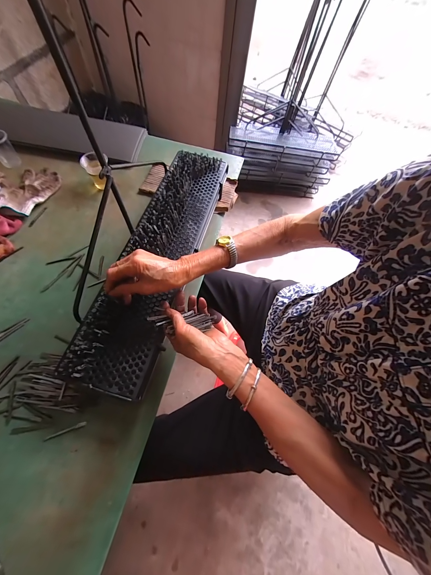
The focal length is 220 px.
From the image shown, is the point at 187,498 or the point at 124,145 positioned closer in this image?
the point at 124,145

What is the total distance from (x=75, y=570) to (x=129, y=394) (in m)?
0.23

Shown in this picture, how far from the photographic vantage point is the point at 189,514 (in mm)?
782

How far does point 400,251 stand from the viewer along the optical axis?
222 millimetres

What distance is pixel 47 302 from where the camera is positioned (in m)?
0.46

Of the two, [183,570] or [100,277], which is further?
[183,570]

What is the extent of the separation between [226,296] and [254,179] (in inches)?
45.25

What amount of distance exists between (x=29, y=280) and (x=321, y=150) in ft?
5.07

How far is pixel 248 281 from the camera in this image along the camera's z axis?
0.58 metres

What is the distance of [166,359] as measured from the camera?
42.8 centimetres

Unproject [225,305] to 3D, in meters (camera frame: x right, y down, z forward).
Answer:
(0.025, 0.047, 0.598)

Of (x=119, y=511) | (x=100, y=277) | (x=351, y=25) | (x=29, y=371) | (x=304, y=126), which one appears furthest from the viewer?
(x=304, y=126)

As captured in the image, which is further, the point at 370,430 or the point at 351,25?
the point at 351,25

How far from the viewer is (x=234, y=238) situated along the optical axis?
406 millimetres

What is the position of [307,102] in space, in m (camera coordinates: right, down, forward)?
(0.671, -1.366, 1.583)

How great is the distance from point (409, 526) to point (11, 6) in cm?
173.8

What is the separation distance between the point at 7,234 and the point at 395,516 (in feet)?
2.68

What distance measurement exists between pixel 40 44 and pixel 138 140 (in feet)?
2.75

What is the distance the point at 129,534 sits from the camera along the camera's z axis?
72.9 centimetres

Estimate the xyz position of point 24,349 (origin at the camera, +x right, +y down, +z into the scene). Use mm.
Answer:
(-374, 119, 417)

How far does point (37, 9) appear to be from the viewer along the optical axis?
0.19m

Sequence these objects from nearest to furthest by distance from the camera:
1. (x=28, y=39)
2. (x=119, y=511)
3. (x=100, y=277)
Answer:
(x=119, y=511) → (x=100, y=277) → (x=28, y=39)

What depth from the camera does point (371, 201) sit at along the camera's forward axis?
25.9 cm
